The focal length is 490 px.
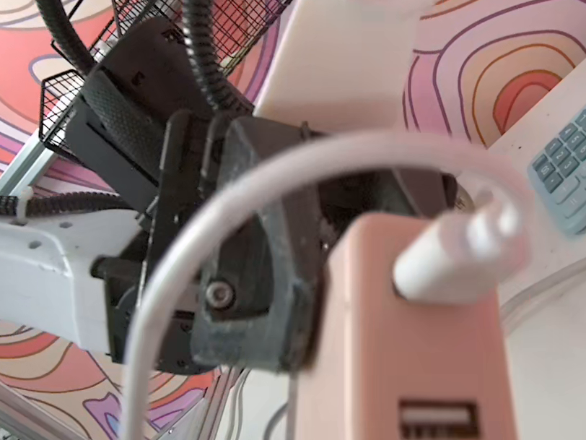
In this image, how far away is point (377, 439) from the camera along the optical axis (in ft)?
0.222

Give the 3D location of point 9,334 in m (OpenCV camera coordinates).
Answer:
(-0.392, 0.152, 0.787)

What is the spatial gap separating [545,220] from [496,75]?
25.7cm

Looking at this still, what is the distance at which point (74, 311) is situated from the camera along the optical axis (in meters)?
0.289

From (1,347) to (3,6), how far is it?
449mm

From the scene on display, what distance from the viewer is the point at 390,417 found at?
6.9cm

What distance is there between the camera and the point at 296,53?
0.539ft

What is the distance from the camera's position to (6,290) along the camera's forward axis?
29.4cm

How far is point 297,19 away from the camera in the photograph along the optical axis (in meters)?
0.159

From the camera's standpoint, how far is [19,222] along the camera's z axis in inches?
11.56

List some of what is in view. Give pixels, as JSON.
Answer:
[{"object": "white cable plug", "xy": [452, 253]}]

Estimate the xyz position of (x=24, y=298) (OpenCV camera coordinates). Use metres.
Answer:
(-0.139, 0.039, 0.294)

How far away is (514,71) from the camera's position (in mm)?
559
